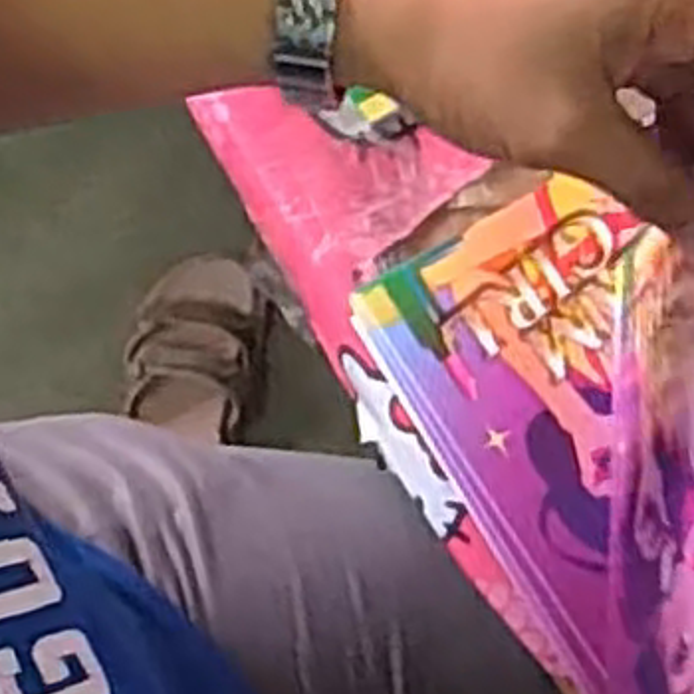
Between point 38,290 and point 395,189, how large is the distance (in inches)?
31.32

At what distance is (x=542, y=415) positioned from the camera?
0.481 meters

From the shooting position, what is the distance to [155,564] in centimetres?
49.0

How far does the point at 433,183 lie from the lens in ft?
1.753

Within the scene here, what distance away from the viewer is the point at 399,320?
1.624 feet

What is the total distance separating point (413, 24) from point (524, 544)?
203mm

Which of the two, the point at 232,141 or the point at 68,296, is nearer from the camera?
the point at 232,141

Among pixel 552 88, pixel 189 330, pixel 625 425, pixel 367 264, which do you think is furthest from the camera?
pixel 189 330

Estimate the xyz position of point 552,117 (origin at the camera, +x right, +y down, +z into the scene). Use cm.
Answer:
(5.2, -5.7, 34.2)

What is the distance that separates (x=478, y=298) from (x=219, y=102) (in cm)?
14.0

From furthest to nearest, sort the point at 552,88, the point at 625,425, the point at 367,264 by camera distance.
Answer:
1. the point at 367,264
2. the point at 625,425
3. the point at 552,88

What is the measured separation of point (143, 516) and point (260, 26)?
21.1cm

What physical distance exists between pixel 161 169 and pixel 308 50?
944mm

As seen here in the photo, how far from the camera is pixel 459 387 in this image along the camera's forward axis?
48.8 centimetres

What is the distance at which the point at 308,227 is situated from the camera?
53.3cm

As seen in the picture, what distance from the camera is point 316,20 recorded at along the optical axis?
1.161ft

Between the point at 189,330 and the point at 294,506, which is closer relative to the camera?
the point at 294,506

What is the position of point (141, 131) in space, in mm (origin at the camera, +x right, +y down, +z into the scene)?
(-184, -194, 1285)

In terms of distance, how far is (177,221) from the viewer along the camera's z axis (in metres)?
1.279

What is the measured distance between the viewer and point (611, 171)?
0.350 metres

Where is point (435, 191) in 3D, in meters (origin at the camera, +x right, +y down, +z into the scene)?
(0.035, -0.060, 0.534)

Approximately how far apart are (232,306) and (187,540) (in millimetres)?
726
